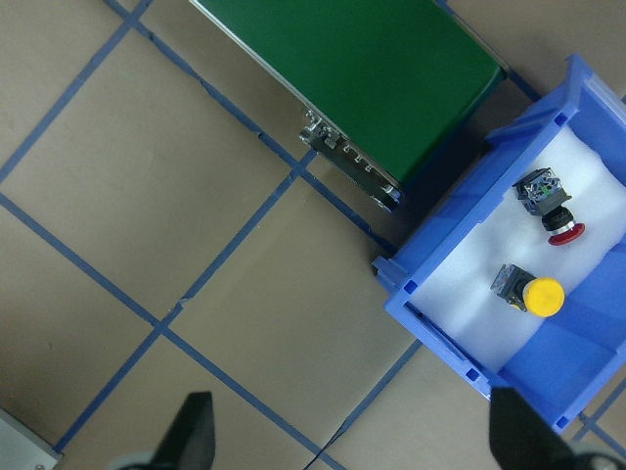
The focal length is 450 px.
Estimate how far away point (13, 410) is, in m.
0.528
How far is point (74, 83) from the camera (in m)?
0.494
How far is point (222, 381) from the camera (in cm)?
53.7
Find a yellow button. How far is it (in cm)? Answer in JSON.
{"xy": [544, 294], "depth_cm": 43.2}
